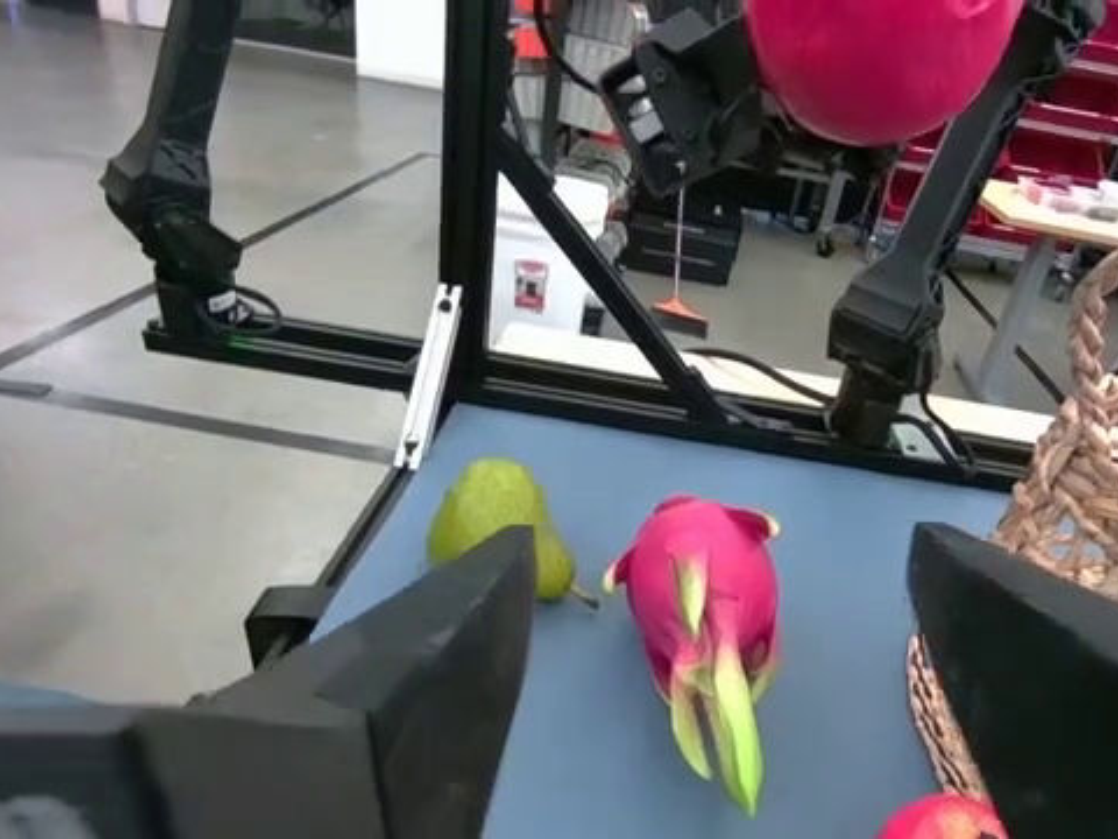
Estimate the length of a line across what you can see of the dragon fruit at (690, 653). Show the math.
Actual span ≈ 14.5 cm
Edges: (690, 497), (690, 767)
Apparent span = 767 - 497 = 270 px
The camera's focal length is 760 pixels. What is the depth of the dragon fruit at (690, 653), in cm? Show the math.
Distance from the camera = focal length × actual span / apparent span = 760 × 14.5 / 270 = 40.8 cm
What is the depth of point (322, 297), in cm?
267.1
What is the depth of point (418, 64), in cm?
520.2
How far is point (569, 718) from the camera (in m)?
0.39
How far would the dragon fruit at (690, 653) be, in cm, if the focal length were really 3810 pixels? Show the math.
Distance from the camera = focal length × actual span / apparent span = 3810 × 14.5 / 270 = 204.6 cm
